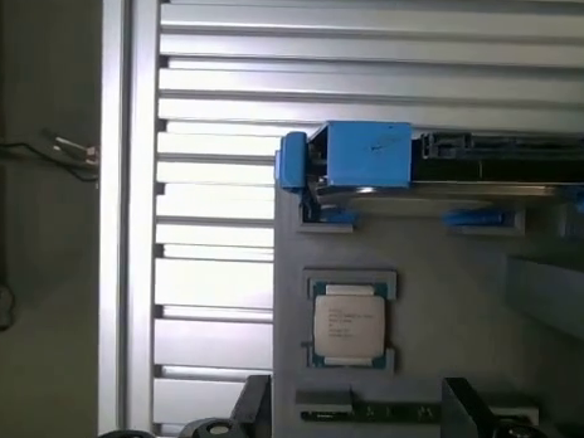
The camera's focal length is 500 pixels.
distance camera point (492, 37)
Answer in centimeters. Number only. 30.9
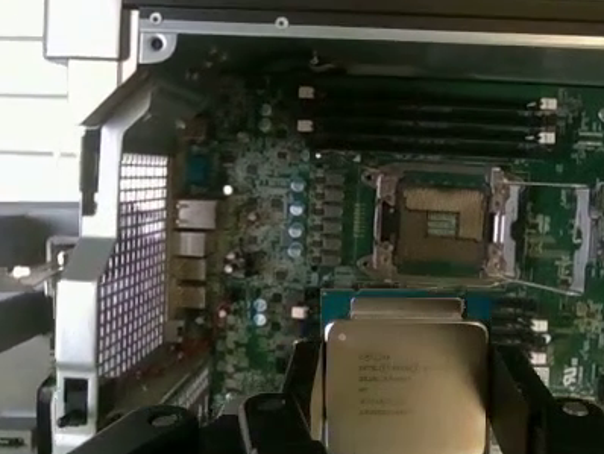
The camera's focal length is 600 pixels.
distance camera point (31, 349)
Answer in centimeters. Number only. 43.3
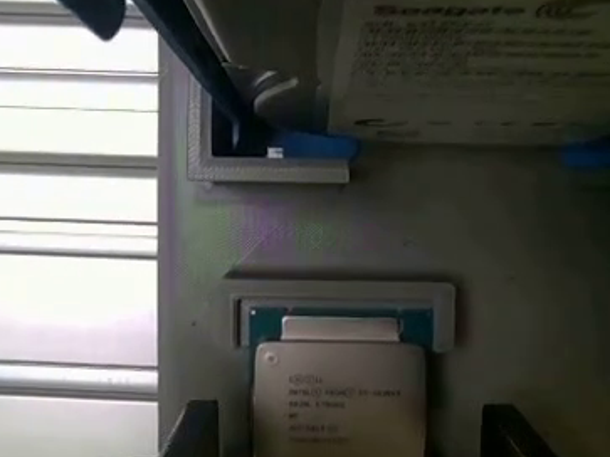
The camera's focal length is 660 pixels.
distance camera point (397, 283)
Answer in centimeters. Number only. 16.3
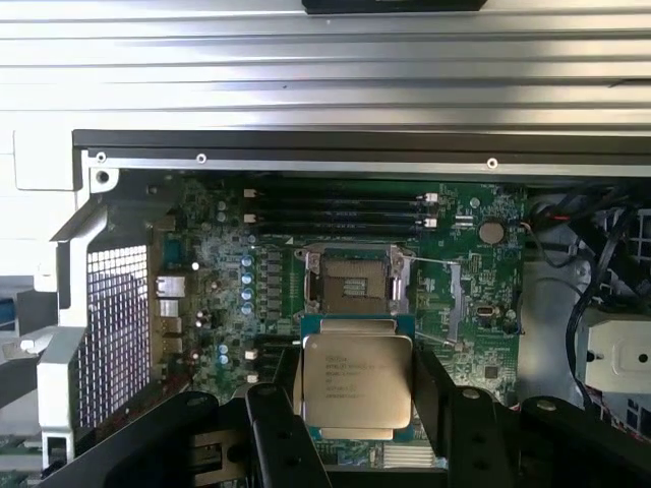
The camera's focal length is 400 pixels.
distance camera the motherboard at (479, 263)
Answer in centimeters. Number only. 34.1
